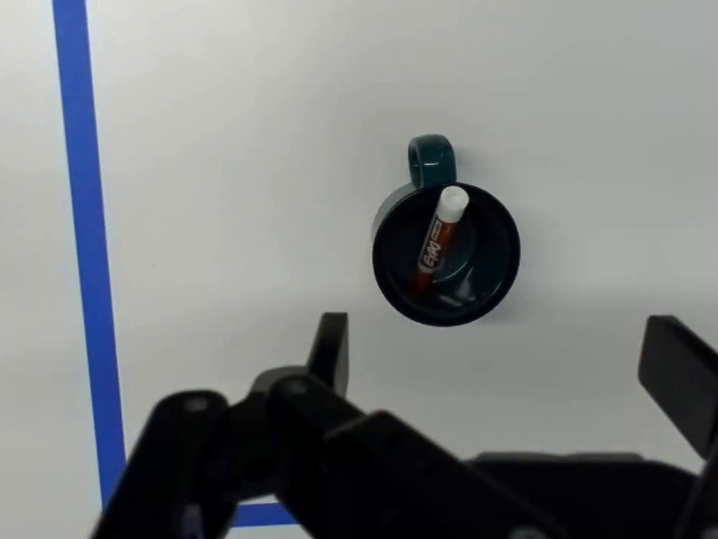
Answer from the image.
range to the marker at x=436, y=244 (millimetres): 390
the spot at x=529, y=223 distance from viewpoint (millimetres): 468
the spot at x=439, y=246 distance from the marker at x=436, y=244 (millimetres): 3
Euclidean distance the spot at x=529, y=223 to the spot at x=442, y=62 (millimetres): 153
farther target (the spot at x=546, y=380, the spot at x=442, y=62): spot at x=546, y=380
Euclidean the spot at x=651, y=141–the spot at x=546, y=380 (millimetres): 231
less depth (the spot at x=439, y=246 vs the spot at x=297, y=206): spot at x=439, y=246
measured depth of the spot at x=534, y=27 (millimetres): 433
